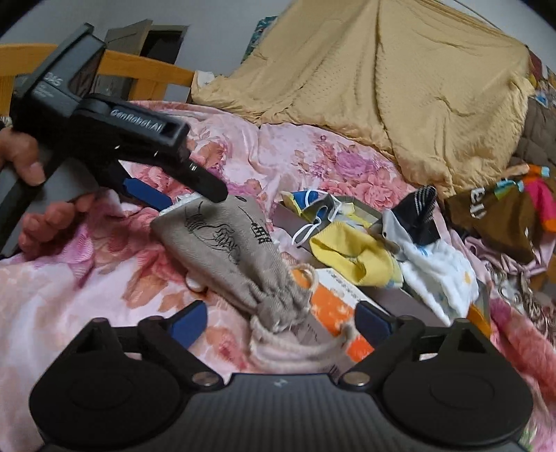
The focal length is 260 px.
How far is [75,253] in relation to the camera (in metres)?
0.159

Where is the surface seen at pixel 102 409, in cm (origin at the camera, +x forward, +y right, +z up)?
(3.6, -3.8, -3.5)

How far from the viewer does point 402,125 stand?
802 millimetres

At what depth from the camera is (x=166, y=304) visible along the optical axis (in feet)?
0.532

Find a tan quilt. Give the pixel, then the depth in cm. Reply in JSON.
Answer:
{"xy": [382, 87], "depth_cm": 83.4}

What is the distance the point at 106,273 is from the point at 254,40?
1.447 m

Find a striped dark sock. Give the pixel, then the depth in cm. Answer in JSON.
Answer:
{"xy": [417, 212], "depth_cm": 30.7}

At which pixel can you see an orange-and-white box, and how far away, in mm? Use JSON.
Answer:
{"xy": [334, 303], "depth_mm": 210}

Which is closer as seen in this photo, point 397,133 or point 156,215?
point 156,215

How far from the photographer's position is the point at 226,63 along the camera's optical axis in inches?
46.29

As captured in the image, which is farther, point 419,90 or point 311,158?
point 419,90

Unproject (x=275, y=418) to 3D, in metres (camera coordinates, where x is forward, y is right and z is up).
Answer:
(0.043, -0.001, -0.036)

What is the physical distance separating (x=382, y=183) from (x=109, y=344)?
2.456 ft

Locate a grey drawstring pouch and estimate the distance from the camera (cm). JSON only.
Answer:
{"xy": [226, 236], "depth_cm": 20.2}

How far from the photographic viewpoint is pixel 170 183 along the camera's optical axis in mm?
285

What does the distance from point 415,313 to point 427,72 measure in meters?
1.126

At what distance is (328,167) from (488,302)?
20.65 inches

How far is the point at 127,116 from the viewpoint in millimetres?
120

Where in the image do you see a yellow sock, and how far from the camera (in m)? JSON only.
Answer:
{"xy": [351, 254], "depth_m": 0.295}

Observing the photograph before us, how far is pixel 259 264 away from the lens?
0.602ft

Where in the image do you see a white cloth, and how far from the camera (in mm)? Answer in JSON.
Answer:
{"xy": [441, 275], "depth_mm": 243}

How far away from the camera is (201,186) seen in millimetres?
175
